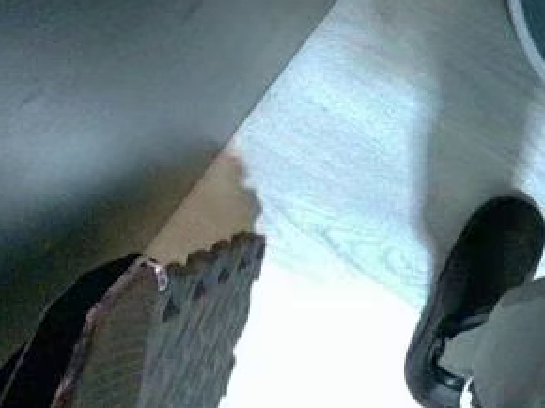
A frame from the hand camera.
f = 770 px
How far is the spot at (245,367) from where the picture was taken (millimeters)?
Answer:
About 630 millimeters
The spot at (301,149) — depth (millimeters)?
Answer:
About 609 millimeters
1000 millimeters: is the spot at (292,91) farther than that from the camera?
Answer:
No
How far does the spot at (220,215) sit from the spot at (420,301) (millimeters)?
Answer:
About 174 millimeters
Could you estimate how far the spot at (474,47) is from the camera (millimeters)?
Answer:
About 592 millimeters
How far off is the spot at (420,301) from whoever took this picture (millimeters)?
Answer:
About 611 millimeters
